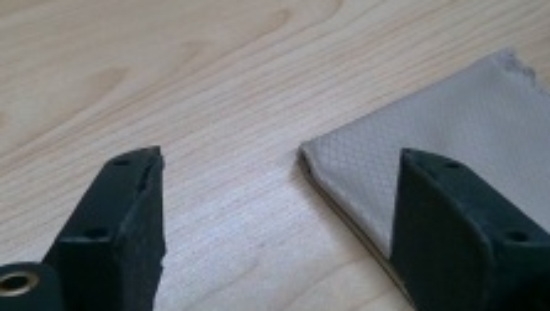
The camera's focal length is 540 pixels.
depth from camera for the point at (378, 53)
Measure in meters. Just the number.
0.244

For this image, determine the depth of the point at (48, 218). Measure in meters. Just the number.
0.164

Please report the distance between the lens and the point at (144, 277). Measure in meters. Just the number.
0.080

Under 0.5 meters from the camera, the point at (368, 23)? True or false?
true

